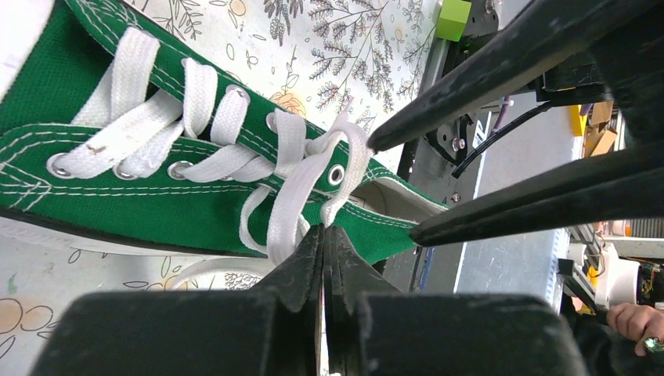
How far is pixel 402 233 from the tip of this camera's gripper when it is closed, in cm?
6.3

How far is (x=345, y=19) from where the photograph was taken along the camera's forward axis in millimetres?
240

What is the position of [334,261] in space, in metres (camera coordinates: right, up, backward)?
(0.000, -0.020, -0.099)

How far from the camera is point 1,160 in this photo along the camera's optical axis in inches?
3.73

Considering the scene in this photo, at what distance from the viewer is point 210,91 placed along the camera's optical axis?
0.373 ft

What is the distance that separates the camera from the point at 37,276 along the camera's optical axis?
129mm

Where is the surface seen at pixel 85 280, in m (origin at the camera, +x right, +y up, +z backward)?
(-0.104, -0.037, -0.140)

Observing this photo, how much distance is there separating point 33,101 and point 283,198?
78mm

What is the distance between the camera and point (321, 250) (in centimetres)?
11.0

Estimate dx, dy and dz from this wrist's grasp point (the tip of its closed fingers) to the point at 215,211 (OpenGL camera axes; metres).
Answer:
(-0.047, 0.010, 0.008)

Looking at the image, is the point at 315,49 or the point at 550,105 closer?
the point at 315,49

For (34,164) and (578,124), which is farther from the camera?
(578,124)

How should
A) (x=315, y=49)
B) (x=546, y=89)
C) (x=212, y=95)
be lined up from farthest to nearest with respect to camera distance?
1. (x=546, y=89)
2. (x=315, y=49)
3. (x=212, y=95)

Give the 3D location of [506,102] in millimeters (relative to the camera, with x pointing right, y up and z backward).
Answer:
(217, 112, -421)

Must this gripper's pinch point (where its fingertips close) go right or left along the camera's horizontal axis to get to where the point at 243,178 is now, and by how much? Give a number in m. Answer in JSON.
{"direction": "left", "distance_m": 0.032}

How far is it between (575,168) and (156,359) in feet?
0.277

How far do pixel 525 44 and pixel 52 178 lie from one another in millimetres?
134

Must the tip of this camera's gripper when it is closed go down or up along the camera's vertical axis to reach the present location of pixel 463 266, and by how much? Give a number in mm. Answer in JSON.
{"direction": "down", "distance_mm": 63}

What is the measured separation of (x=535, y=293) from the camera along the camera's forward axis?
21.43 inches

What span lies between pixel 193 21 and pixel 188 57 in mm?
61

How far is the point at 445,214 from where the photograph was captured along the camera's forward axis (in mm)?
87

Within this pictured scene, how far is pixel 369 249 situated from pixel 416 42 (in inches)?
7.98

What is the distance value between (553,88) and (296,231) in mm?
260

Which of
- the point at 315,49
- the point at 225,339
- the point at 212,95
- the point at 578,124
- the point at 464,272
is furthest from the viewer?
the point at 578,124

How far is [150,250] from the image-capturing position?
135 mm

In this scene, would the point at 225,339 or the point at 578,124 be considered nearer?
the point at 225,339

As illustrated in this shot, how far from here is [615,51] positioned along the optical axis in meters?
0.095
